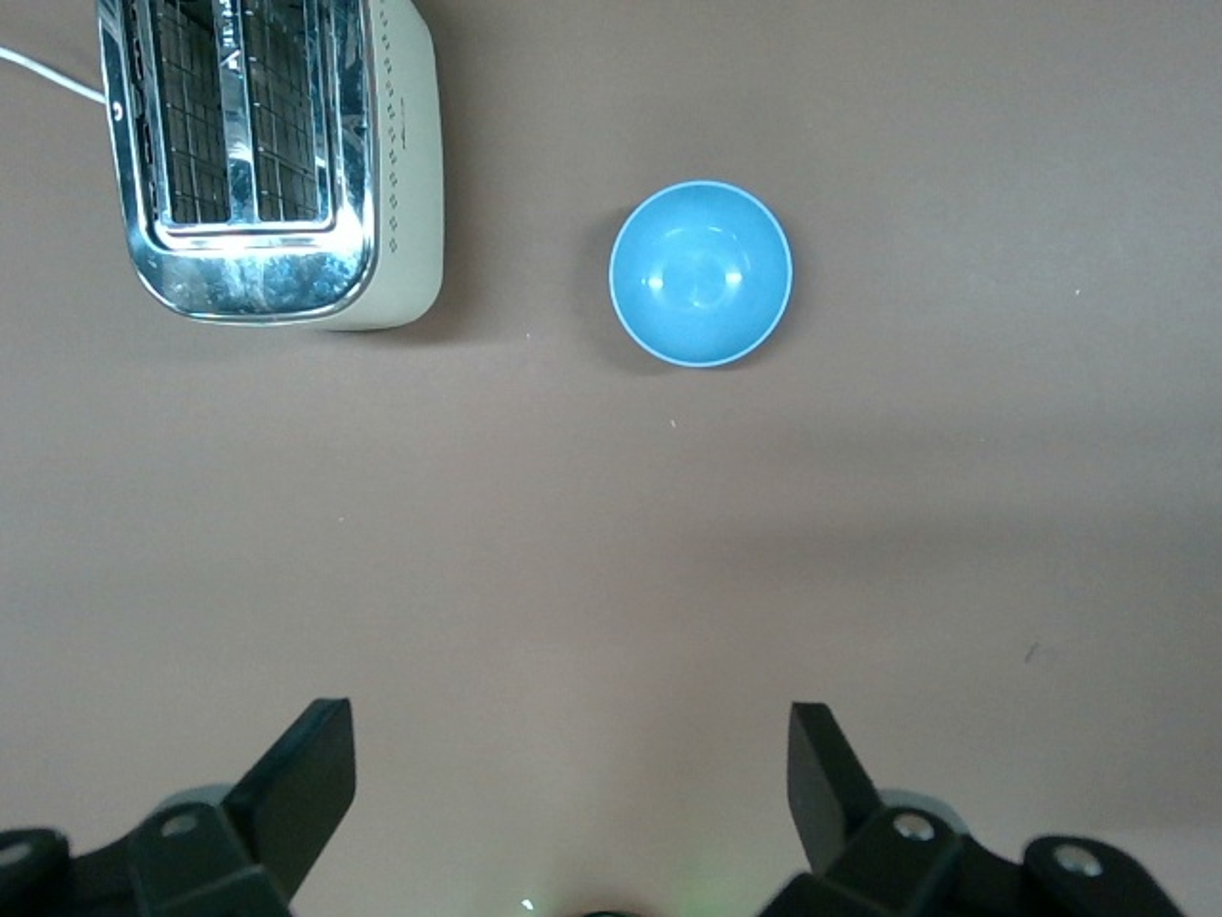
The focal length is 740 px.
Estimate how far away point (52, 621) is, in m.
0.66
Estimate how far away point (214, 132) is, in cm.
45.6
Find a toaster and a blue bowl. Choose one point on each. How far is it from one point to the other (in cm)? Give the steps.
Toaster: at (277, 123), depth: about 44.4 cm
Blue bowl: at (701, 262), depth: about 58.3 cm
Difference in the image plane: about 27.6 cm
Depth difference = 58.3 - 44.4 = 13.9 cm
Total distance = sqrt(difference in the image plane^2 + depth difference^2) = sqrt(27.6^2 + 13.9^2) = 30.9 cm
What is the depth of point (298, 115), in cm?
45.3
